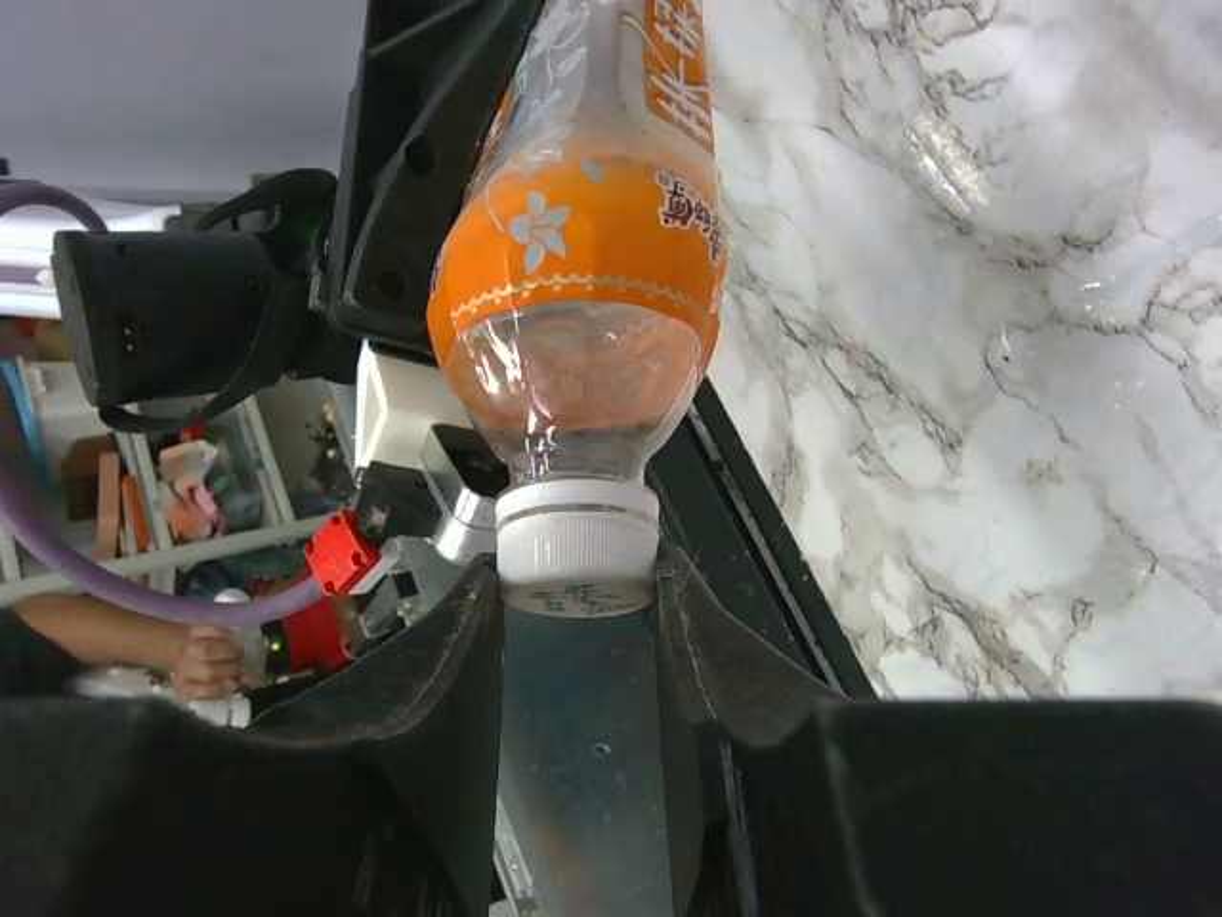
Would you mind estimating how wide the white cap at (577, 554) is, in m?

0.028 m

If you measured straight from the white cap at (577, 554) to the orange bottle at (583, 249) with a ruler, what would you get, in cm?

5.1 cm

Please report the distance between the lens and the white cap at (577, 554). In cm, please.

12.5 cm

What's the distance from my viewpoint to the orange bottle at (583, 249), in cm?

12.4 cm

